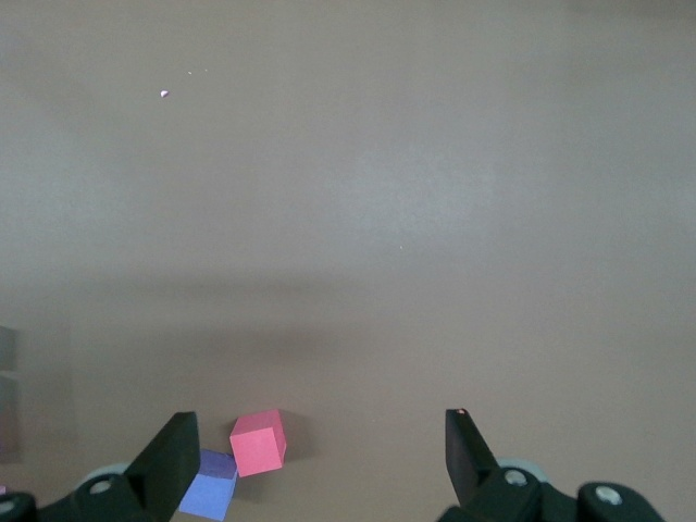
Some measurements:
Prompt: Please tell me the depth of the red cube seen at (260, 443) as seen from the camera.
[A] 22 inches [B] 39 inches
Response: A

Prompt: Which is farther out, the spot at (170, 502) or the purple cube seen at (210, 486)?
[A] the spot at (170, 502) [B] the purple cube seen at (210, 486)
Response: B

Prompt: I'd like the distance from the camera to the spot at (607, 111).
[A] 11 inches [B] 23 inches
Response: B

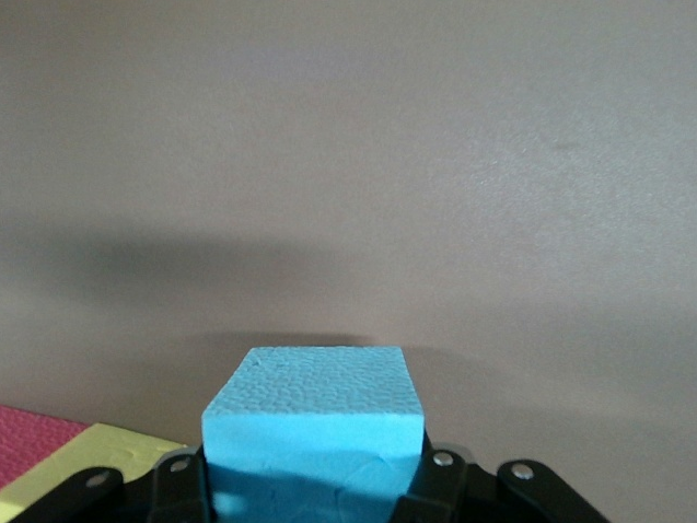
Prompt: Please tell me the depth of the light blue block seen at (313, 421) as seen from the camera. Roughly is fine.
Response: 4 inches

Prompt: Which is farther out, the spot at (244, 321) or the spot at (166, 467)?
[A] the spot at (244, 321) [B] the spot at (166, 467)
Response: A

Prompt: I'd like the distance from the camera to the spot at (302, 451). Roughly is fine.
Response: 4 inches

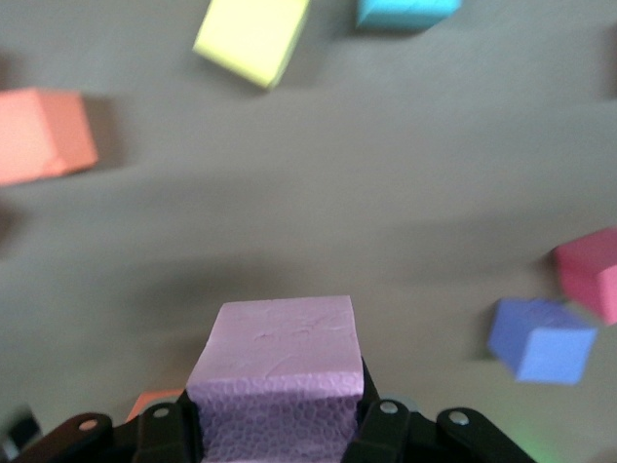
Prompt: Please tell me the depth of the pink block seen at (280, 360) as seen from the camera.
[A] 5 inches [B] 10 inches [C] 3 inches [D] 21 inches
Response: A

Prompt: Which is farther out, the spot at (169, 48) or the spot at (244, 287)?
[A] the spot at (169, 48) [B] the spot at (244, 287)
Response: B

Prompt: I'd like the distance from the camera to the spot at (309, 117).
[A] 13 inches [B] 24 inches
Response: A

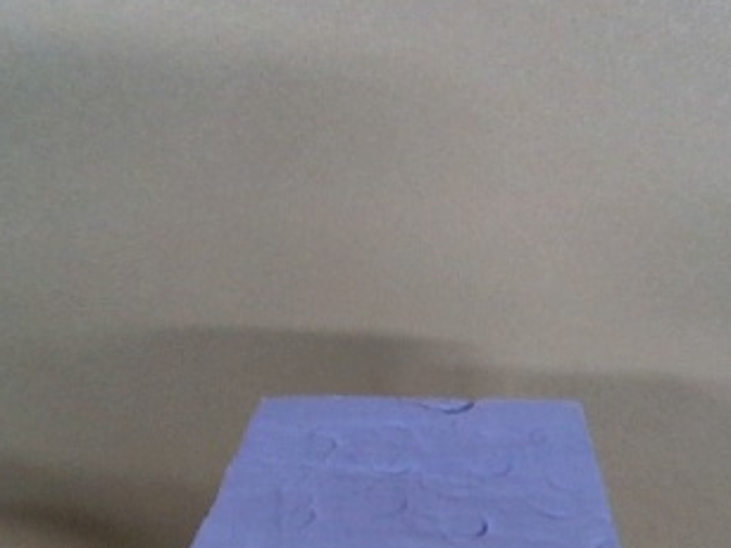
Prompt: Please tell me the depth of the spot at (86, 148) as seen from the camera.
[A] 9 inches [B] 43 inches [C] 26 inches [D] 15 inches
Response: A

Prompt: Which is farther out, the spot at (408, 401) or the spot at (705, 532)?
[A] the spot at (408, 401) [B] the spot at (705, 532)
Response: B

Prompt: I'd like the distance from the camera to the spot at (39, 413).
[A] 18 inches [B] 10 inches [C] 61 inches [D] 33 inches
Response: B

